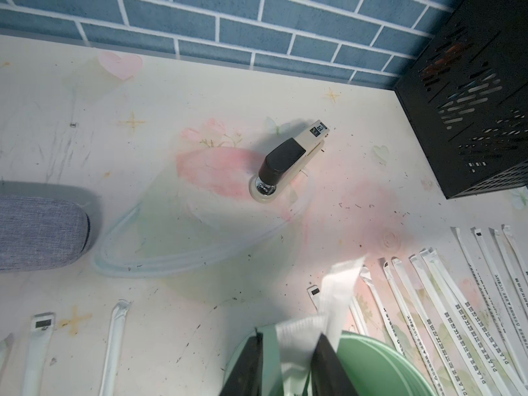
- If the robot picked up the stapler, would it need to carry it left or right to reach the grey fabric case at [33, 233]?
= left
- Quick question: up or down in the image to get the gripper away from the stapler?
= down
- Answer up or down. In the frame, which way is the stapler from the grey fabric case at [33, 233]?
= up
